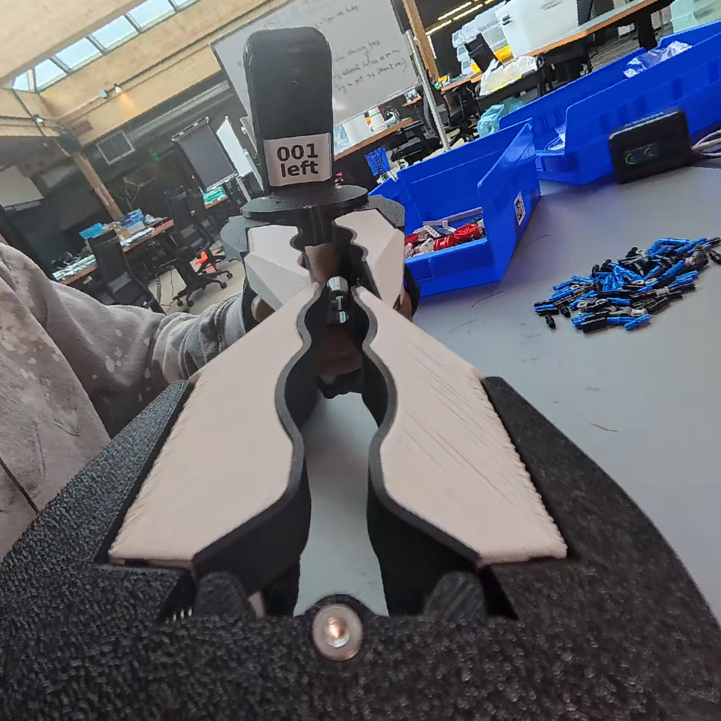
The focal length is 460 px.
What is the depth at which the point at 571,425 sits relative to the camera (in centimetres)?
27.3

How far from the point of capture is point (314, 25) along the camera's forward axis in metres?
2.113

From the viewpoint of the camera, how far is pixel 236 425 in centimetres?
8.4

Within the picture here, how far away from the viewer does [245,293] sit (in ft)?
1.026

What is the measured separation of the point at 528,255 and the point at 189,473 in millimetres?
492

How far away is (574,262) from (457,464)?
0.419 m

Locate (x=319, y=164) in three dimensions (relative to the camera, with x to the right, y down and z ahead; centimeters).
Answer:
(-2.5, -11.9, 27.1)

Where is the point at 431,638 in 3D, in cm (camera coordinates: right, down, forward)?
(0.8, 3.1, 5.3)

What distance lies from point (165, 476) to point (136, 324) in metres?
0.421

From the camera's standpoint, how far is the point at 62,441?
12.09 inches

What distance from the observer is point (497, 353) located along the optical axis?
36.5cm

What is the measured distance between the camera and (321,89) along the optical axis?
239 millimetres

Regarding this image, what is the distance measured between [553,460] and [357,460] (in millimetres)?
255

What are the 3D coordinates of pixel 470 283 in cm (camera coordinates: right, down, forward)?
(11.3, -8.2, 48.2)

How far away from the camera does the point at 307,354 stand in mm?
105

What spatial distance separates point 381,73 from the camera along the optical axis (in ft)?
7.505
